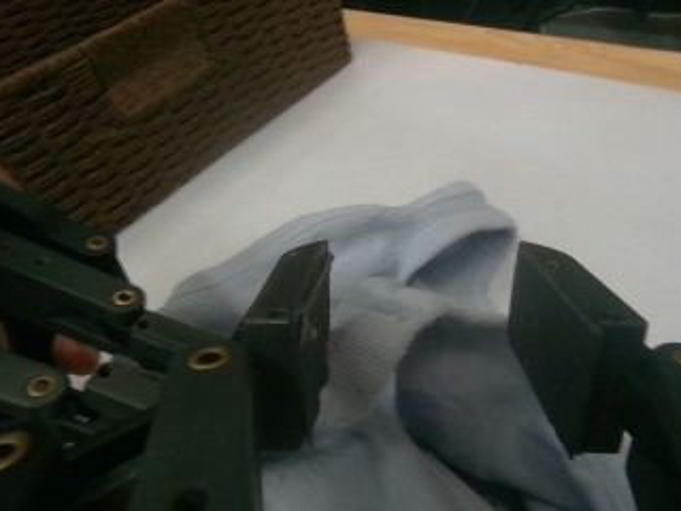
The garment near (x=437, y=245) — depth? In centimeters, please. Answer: roughly 21cm
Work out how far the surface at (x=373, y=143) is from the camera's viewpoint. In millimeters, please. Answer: roughly 363mm
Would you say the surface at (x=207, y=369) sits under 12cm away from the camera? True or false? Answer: true
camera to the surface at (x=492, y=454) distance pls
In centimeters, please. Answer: roughly 17cm
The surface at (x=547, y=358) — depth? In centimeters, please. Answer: roughly 8cm
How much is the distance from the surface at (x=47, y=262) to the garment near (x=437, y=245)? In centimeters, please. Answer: roughly 15cm
